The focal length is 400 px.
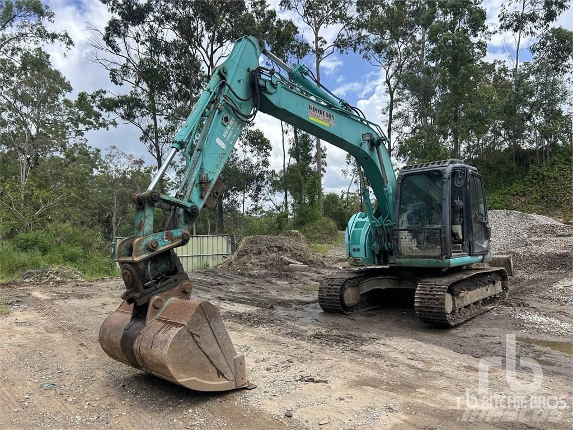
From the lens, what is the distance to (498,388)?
363 centimetres

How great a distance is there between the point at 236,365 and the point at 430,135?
26.2m

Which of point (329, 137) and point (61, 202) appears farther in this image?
point (61, 202)

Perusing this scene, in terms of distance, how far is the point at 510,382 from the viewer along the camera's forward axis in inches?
148

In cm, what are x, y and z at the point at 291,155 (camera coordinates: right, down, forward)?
(37, -463, 3100)

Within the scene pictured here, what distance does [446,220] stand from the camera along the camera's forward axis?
586cm

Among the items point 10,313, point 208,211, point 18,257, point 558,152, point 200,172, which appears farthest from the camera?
point 208,211

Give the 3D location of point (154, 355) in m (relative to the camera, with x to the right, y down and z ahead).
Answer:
(-1.04, 1.10, 3.13)

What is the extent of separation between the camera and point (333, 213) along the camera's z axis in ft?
144

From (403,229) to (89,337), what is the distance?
4.85 m

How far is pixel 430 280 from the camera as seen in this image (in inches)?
236

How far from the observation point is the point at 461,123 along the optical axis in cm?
2511

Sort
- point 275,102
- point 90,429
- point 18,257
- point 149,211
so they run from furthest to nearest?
point 18,257
point 275,102
point 149,211
point 90,429

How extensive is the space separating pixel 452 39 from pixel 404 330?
23.2 meters

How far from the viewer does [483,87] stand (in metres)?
27.7

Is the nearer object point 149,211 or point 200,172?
point 149,211

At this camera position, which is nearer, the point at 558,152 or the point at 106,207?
the point at 558,152

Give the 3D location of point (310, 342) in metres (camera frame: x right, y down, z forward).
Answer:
(0.31, 1.64, 5.12)

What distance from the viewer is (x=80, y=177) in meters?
27.3

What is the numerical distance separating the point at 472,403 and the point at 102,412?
9.94 ft

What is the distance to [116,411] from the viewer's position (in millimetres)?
3227

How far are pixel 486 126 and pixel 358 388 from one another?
24.8 metres

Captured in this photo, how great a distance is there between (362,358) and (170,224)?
2.58m
